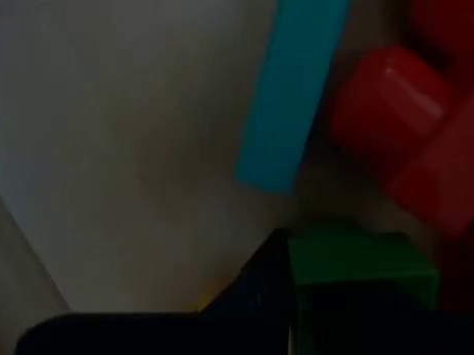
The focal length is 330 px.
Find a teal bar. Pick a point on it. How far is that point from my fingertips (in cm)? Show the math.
Where the fingertips would meet: pixel (298, 241), depth ≈ 10.9 cm
Teal bar: pixel (310, 20), depth ≈ 6.7 cm
Ahead = object depth - fingertip depth = 6.7 - 10.9 = -4.2 cm
Right of the fingertips ≈ -0.2 cm
Down from the fingertips ≈ -5.2 cm
Straight-line distance = √(ahead² + right² + down²) = √((-4.2)² + (-0.2)² + (-5.2)²) = 6.7 cm
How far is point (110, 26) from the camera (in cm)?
8.9
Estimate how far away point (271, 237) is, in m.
0.097
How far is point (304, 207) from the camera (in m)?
0.106
